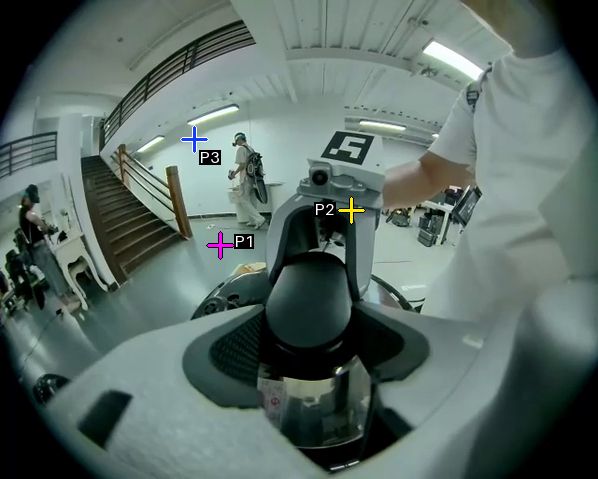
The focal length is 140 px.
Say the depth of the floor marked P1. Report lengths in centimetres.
200 cm.
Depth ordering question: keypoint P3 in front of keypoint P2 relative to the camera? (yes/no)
No.
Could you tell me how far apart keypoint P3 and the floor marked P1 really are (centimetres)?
295 cm.
